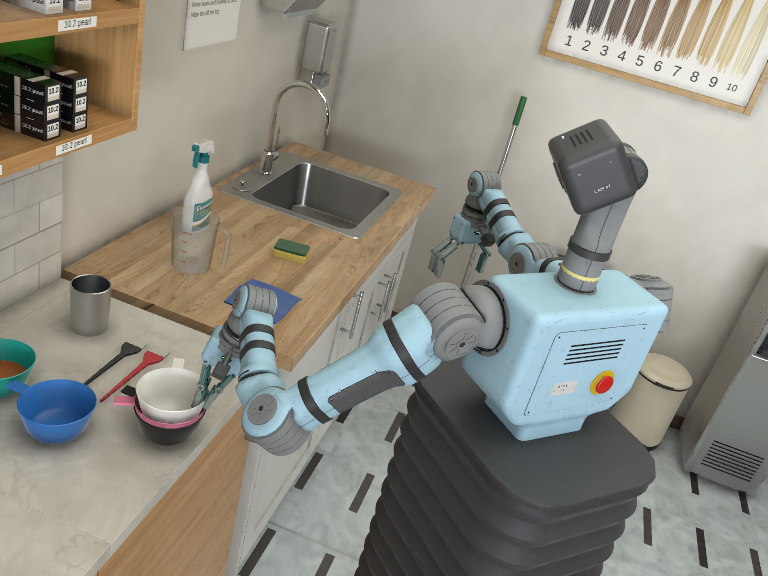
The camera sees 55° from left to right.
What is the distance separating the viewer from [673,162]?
3.006 m

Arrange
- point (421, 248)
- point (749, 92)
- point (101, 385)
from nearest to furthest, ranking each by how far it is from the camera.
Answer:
point (101, 385), point (749, 92), point (421, 248)

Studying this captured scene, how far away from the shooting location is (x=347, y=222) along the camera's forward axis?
283.8 cm

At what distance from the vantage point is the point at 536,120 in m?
3.102

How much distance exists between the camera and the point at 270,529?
2.400 meters

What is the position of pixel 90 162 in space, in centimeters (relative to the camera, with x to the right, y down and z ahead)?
(-70.8, -30.3, 176.8)

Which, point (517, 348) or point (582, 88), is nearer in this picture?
point (517, 348)

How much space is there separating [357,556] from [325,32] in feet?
6.112

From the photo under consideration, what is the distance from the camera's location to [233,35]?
2.220 metres

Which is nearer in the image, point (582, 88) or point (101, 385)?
point (101, 385)

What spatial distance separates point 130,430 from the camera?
4.534 feet

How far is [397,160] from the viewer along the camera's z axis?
11.019 ft

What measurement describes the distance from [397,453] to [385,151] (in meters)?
2.223

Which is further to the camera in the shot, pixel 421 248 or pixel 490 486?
pixel 421 248

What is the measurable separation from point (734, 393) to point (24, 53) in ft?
9.065

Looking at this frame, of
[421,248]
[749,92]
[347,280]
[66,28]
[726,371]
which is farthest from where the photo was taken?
[421,248]

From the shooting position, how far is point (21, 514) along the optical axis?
1.167m

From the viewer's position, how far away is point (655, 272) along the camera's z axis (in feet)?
10.534

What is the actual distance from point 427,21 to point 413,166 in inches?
24.72

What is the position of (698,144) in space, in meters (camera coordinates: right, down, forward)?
(1.267, -0.578, 2.951)

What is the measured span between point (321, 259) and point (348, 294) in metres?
0.186

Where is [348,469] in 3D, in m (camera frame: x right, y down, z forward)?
(-0.132, 0.676, 2.727)

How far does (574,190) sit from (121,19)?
35.84 inches
